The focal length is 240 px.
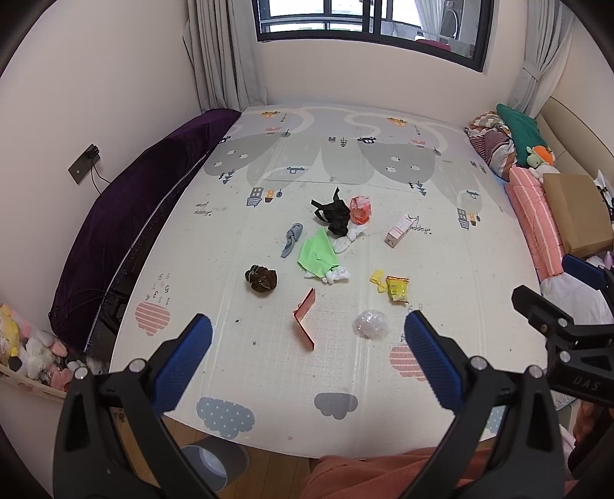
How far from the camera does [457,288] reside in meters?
0.623

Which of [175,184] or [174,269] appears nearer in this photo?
[174,269]

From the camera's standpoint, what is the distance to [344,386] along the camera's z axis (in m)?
0.495

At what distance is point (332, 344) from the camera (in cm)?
55.9

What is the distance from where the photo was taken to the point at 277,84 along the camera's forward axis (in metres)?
1.292

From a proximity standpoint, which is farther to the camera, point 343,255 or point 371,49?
point 371,49

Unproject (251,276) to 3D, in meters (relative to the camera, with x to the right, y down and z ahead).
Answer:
(-0.149, 0.073, 0.598)

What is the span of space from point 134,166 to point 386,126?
4.302ft

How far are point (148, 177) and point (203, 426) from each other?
36.04 inches

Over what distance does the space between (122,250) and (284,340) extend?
2.189ft

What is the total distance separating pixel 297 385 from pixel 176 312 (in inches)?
16.03

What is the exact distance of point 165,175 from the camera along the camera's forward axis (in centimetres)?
85.3

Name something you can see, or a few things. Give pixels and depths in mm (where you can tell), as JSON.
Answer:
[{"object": "purple cushion", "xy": [127, 227], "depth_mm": 687}, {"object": "cardboard box", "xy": [576, 213]}, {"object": "yellow snack packet", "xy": [397, 290], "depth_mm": 609}, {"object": "brown crumpled ball", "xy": [262, 279], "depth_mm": 595}, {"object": "patterned play mat", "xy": [269, 384], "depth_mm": 504}, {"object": "red-orange wrapper", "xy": [361, 209], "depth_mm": 728}]

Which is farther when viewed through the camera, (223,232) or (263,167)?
(263,167)

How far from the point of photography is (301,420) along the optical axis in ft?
1.480

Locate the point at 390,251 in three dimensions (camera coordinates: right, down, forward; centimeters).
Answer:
(25.4, 0.9, 70.6)

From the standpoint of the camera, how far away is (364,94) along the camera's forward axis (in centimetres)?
126.8

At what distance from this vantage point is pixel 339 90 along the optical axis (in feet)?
4.198
